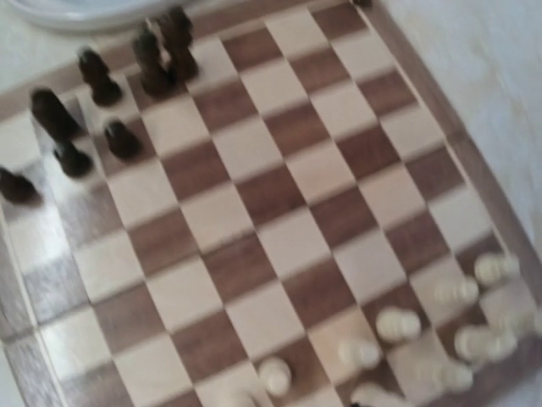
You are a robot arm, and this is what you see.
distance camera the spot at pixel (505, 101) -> 286 millimeters
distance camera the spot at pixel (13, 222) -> 214 millimeters
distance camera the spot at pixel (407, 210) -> 230 millimeters
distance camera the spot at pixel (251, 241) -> 220 millimeters
